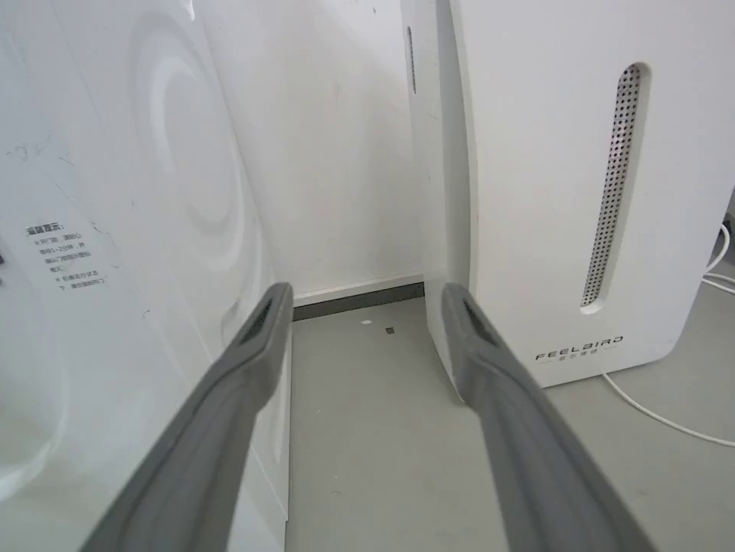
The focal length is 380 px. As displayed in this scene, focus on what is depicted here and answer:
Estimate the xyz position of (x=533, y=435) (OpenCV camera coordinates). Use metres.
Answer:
(0.030, 0.029, 0.069)

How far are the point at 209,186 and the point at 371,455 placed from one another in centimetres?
46.9

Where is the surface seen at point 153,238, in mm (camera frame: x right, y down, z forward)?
(-164, -29, 285)

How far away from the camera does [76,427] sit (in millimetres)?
304

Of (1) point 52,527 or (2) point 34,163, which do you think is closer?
(2) point 34,163

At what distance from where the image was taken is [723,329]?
716mm

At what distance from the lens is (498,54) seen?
1.180 ft

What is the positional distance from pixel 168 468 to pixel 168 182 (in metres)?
0.334

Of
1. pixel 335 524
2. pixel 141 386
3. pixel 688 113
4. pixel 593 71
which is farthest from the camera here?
pixel 335 524

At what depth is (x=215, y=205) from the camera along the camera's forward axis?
0.471 metres

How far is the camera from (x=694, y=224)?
19.32 inches

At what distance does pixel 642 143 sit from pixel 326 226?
570 mm

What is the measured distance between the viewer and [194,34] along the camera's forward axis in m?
0.522

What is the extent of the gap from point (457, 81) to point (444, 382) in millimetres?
514

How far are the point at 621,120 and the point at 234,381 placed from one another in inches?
19.18

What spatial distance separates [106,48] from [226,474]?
0.323m

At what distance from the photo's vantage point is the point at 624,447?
0.555 m

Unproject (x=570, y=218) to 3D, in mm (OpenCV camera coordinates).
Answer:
(245, -70, 455)

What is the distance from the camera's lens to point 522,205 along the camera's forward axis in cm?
43.8

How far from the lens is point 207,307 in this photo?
37.3 centimetres

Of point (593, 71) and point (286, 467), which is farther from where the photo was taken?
point (286, 467)

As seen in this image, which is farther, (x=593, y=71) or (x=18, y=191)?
(x=593, y=71)

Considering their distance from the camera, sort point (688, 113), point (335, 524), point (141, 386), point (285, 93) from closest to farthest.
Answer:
point (141, 386)
point (688, 113)
point (335, 524)
point (285, 93)
